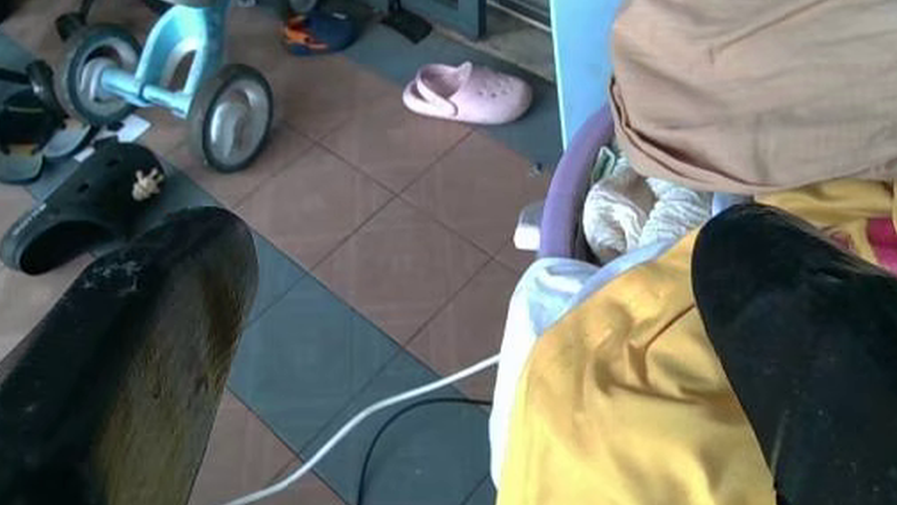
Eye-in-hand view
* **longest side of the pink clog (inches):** 8.0
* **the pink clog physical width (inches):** 3.8
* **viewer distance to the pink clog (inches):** 45.3
